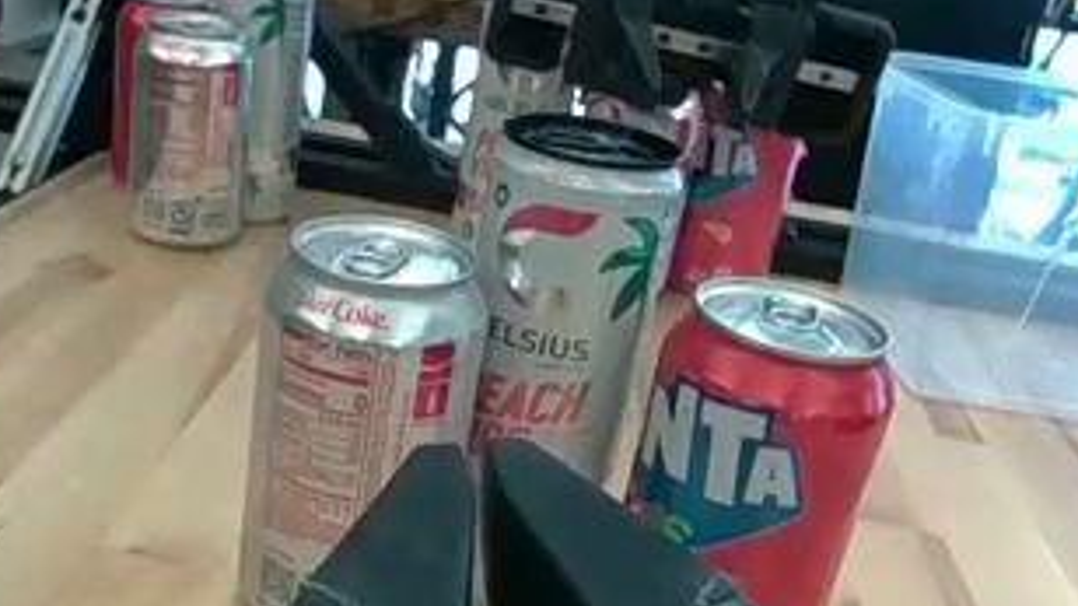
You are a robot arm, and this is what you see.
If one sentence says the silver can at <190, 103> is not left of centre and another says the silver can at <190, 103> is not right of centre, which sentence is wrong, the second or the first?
the first
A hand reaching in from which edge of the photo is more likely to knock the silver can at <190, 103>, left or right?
left
